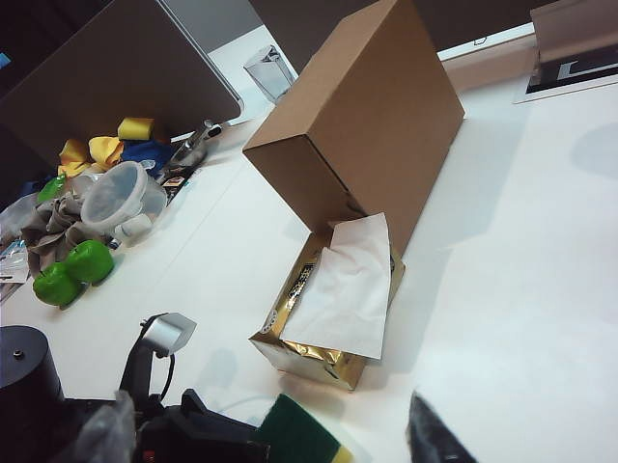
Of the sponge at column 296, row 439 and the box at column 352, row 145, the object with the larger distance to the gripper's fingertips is the box.
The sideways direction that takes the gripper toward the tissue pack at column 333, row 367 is right.
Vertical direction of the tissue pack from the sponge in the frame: up
